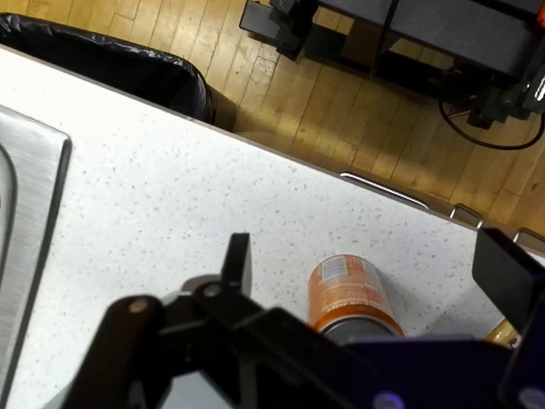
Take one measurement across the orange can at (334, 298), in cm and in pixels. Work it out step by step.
True size ≈ 4.9 cm
Opposite edges: (308, 301), (384, 293)
Apparent size = √((384 − 308)² + (301 − 293)²) = 76 px
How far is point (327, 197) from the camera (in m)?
0.307
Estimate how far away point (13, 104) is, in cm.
31.1
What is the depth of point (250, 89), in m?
1.074
